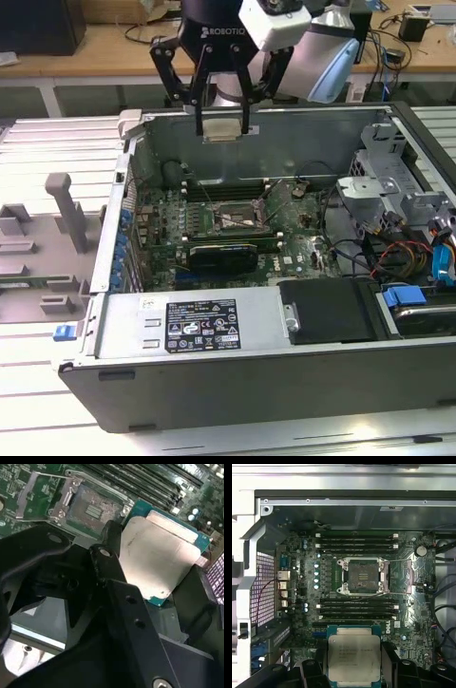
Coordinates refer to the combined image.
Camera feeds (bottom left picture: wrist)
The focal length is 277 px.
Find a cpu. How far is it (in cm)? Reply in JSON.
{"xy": [158, 560], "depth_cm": 15.0}
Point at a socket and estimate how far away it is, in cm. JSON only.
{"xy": [92, 510], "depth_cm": 35.5}
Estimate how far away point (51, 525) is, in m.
0.37
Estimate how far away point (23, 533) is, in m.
0.10
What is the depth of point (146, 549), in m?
0.15
